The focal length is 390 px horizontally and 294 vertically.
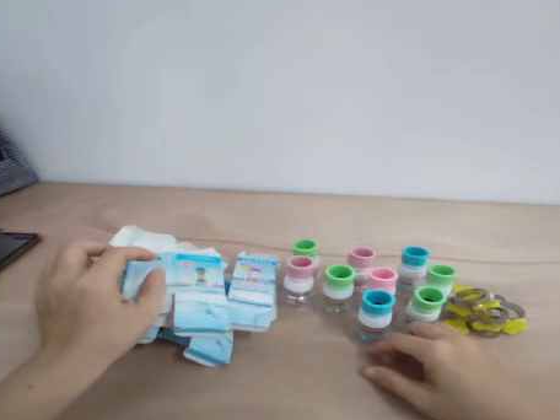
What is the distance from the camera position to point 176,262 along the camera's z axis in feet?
1.238

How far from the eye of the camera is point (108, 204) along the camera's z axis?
1.982 ft

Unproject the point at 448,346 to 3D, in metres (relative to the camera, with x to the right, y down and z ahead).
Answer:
(0.124, 0.132, 0.274)

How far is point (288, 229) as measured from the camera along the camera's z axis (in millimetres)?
558

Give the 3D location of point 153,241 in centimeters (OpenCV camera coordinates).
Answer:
(-13.4, 4.4, 42.3)

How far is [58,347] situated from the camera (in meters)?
0.258

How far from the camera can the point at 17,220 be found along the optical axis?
1.836 ft

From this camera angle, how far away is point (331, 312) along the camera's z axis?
39.0cm

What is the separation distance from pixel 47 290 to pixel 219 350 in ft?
0.482

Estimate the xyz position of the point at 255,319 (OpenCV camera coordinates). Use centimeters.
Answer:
(-2.1, 12.6, 33.5)

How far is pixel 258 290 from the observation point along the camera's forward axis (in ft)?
1.206

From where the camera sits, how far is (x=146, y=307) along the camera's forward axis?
0.293m

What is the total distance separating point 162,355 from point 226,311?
0.080 metres

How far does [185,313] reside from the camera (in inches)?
12.57

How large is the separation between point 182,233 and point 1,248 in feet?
0.697
